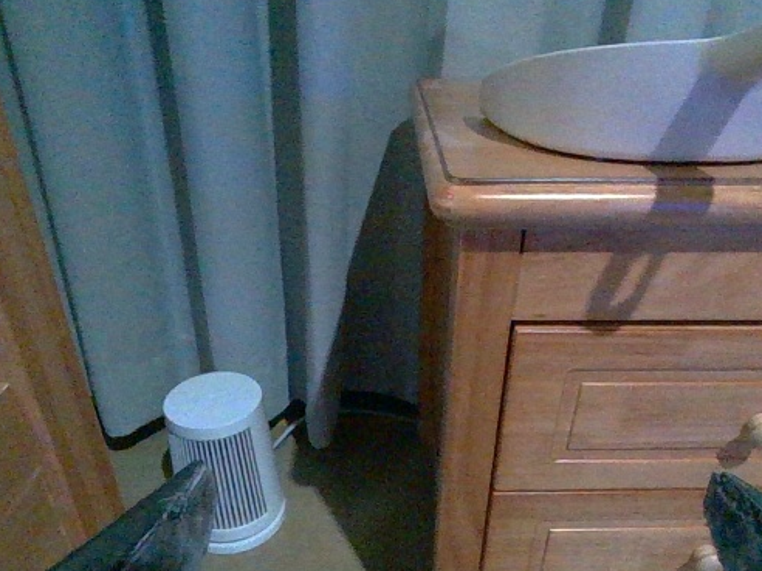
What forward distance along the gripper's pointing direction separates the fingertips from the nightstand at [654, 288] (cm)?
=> Only counting the approach direction, the nightstand at [654, 288] is forward of the fingertip plane by 27.6 centimetres.
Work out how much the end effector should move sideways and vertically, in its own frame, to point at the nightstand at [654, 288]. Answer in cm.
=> To line the gripper up with the nightstand at [654, 288] in its own frame, it should move 14.8 centimetres right and 8.4 centimetres down.
